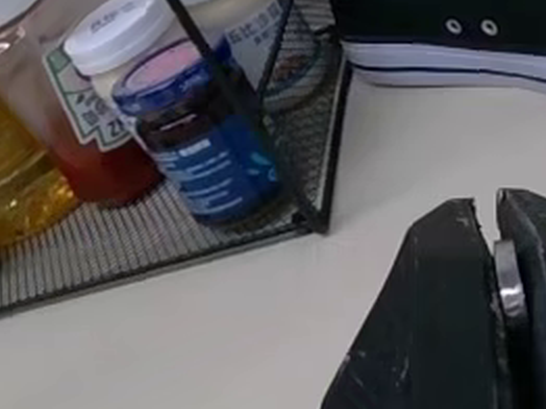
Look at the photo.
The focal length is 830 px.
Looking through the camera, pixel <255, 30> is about 43.3 centimeters away.
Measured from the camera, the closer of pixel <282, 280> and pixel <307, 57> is pixel <282, 280>.
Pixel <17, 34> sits 42.4 centimeters from the camera.
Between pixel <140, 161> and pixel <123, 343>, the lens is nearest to pixel <123, 343>.
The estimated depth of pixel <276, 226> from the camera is 38.8 centimeters.
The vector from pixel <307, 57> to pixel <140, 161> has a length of 10.9 centimeters.
